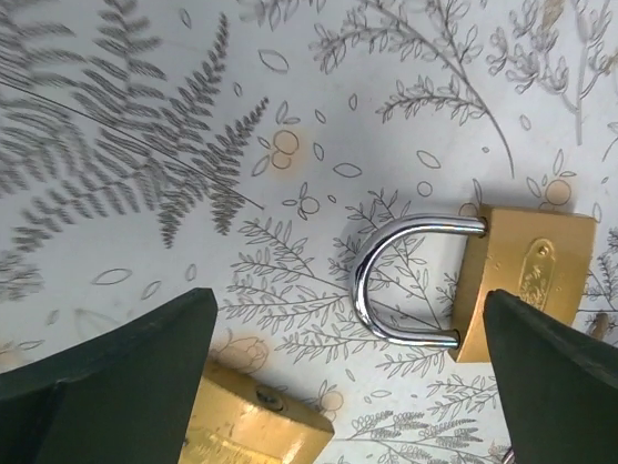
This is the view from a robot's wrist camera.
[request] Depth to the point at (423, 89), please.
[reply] around 0.171 m
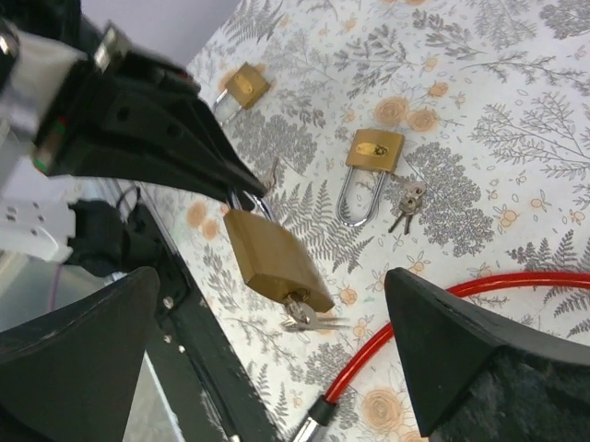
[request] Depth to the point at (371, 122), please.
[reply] around 0.486 m
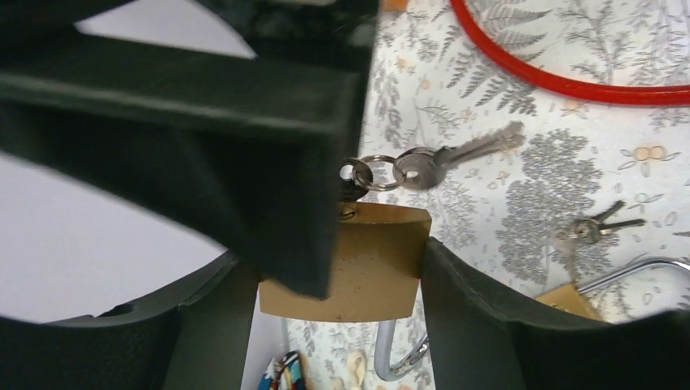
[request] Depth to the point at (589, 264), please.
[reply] around 0.272 m
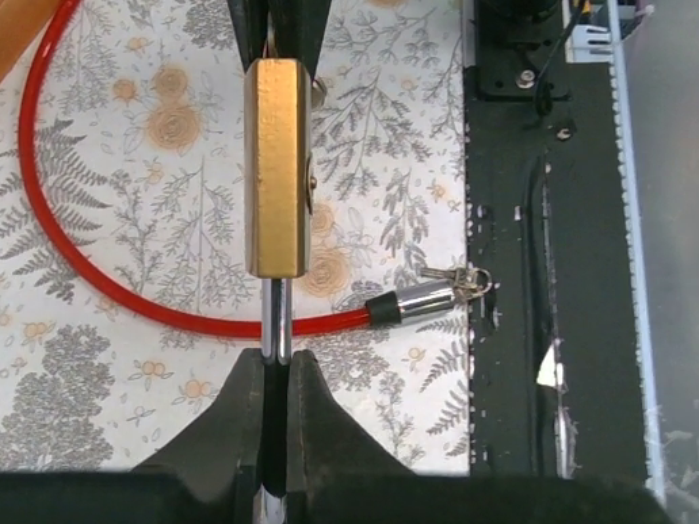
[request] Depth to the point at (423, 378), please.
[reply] around 0.421 m
